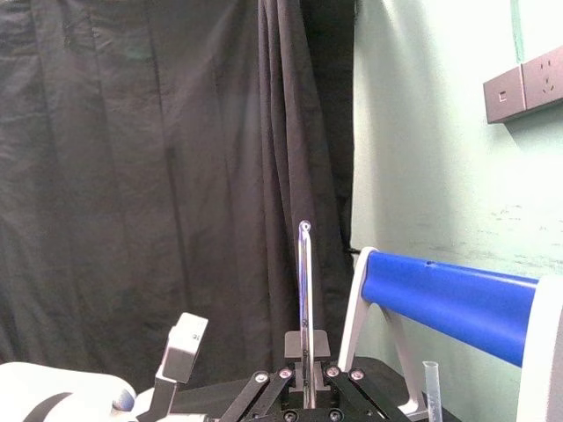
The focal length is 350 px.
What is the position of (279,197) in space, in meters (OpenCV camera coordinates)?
(-0.017, -0.058, 1.041)

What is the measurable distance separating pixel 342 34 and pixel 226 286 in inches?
38.13

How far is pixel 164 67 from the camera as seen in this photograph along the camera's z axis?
117.3 centimetres

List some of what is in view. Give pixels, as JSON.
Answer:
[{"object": "thermometer", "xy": [305, 308]}]

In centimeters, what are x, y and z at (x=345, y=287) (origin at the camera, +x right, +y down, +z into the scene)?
(16.5, 19.2, 94.5)

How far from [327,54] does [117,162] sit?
0.816 metres

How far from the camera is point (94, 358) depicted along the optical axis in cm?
116.3

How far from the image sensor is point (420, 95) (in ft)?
3.141

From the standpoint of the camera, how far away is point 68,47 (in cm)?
116.0

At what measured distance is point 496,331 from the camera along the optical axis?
0.956 feet

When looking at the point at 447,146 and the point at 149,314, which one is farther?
the point at 149,314

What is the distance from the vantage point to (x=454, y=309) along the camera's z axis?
0.341 m

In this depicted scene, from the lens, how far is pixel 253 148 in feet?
3.887

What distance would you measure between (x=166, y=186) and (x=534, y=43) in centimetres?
104.0

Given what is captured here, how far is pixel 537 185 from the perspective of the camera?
65.5 centimetres

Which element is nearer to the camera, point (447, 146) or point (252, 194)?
point (447, 146)

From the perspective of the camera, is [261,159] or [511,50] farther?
[261,159]

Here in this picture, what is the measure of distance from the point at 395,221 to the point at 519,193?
0.467 m
